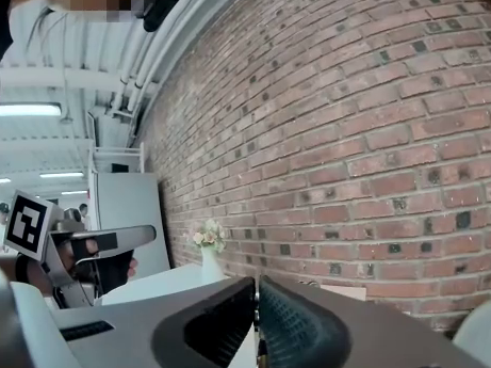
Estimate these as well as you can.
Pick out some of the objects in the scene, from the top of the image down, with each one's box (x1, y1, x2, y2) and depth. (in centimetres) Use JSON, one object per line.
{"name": "white cabinet", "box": [89, 173, 169, 278], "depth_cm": 107.4}
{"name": "flower bouquet", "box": [192, 219, 226, 253], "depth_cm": 65.3}
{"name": "white flower vase", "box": [201, 246, 226, 284], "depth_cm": 67.4}

